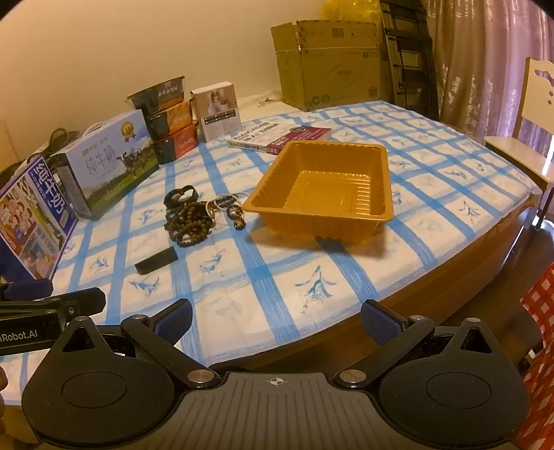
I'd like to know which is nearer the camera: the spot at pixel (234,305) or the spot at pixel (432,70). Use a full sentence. Comparing the spot at pixel (234,305) with the spot at pixel (432,70), the nearer to the camera is the spot at pixel (234,305).
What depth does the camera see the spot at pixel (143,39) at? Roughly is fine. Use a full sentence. In this image, the depth of the spot at pixel (143,39) is roughly 87 cm.
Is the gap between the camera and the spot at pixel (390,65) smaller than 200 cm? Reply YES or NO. YES
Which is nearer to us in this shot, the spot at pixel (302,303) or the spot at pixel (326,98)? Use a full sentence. Comparing the spot at pixel (302,303) and the spot at pixel (326,98), the smaller distance from the camera belongs to the spot at pixel (302,303).
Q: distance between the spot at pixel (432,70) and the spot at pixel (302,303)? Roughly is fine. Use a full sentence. The segment joining the spot at pixel (432,70) and the spot at pixel (302,303) has a length of 196 cm.
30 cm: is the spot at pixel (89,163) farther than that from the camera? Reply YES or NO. YES
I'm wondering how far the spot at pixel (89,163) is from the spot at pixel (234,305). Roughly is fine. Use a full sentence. From the spot at pixel (234,305) to the spot at pixel (89,163) it is 50 cm.
